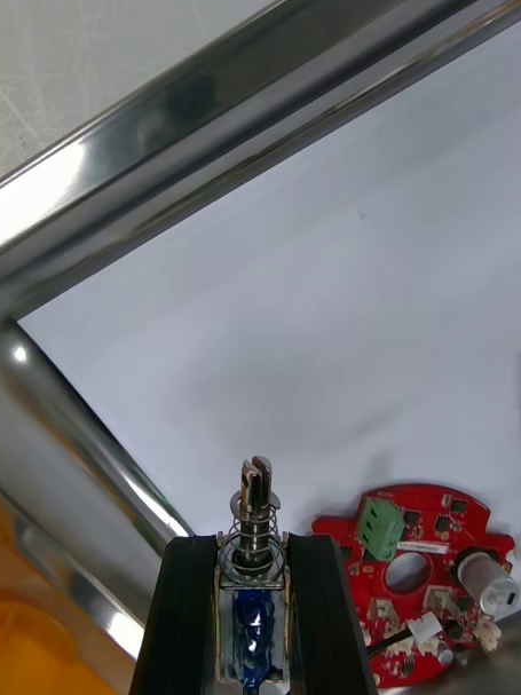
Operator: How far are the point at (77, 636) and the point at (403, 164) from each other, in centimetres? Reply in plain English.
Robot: About 20.8 cm, straight-line.
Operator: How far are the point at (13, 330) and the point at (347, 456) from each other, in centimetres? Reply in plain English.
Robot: About 11.4 cm, straight-line.
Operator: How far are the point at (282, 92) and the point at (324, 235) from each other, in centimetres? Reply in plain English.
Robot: About 4.4 cm, straight-line.
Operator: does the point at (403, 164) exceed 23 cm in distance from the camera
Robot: no
